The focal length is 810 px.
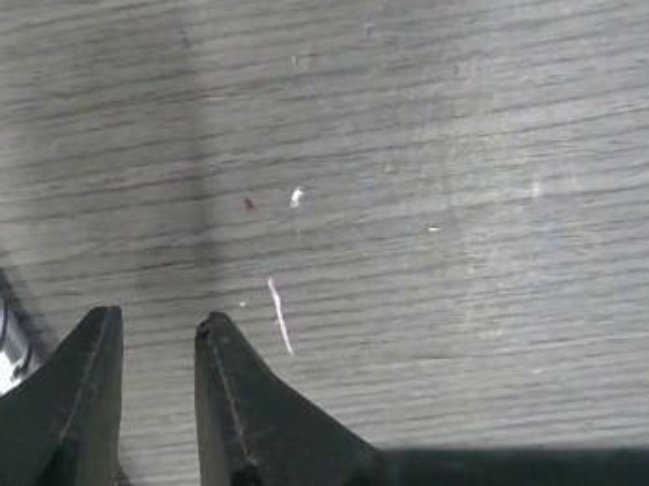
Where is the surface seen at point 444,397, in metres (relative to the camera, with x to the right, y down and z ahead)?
(0.023, 0.031, 0.171)

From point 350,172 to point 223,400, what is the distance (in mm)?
67

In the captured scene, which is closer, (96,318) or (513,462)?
(513,462)

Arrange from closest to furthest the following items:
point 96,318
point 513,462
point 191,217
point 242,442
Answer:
point 513,462
point 242,442
point 96,318
point 191,217

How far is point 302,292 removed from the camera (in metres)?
0.161

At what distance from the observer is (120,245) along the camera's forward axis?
15.4cm

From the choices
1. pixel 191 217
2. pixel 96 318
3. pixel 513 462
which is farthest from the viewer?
pixel 191 217

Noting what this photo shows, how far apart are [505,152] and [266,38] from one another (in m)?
0.048

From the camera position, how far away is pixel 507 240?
0.530 ft

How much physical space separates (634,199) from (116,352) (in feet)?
0.324

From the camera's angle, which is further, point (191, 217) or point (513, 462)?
point (191, 217)

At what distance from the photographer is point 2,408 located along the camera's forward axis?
90mm

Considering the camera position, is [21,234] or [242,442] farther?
[21,234]

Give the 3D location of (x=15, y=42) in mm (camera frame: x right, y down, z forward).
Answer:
(-56, -37, 140)

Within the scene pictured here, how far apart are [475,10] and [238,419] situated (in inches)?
3.53

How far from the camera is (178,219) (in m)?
0.154

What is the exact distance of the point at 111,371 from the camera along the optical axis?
0.124 m

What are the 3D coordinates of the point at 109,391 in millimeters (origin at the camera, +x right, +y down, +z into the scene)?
(-34, 24, 124)

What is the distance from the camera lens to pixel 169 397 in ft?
0.543

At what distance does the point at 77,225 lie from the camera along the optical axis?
0.152m

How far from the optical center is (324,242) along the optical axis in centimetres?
15.8

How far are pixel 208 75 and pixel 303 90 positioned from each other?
1.8 centimetres

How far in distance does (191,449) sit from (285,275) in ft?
0.143
